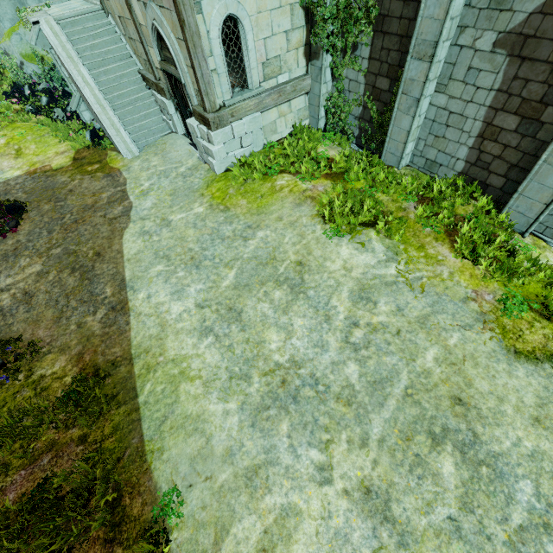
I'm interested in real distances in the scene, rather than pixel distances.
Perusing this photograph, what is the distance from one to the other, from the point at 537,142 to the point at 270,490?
28.6 feet

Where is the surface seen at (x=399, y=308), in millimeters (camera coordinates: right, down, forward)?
(2566, 657, 5762)

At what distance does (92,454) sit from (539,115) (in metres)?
11.0

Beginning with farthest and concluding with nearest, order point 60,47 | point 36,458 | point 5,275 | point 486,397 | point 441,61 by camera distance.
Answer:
point 60,47 > point 5,275 > point 441,61 > point 36,458 > point 486,397

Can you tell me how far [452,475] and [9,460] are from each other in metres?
7.40

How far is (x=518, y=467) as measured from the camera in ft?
13.2

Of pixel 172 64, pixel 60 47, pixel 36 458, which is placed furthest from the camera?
pixel 60 47

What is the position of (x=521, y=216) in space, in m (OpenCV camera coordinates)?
(5.76, -1.41, 6.50)

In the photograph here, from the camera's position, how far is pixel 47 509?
4434 millimetres

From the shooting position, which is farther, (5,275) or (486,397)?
(5,275)

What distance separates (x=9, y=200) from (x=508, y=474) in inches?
612

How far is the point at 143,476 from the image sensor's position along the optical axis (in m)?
4.73

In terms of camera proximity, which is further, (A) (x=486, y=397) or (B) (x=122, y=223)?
(B) (x=122, y=223)

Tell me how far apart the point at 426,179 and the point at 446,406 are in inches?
251

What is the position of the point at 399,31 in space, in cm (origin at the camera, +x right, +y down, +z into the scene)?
(319, -634, 715)

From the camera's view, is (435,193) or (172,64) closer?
(435,193)

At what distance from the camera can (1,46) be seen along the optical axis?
1678 cm

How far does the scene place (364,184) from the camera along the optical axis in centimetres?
820

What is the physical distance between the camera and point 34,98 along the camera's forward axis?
15602 mm

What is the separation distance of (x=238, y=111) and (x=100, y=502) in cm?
1002

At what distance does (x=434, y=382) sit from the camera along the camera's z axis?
484cm

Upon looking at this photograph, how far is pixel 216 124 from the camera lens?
8.56 m

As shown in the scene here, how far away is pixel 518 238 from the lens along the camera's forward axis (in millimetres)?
6418
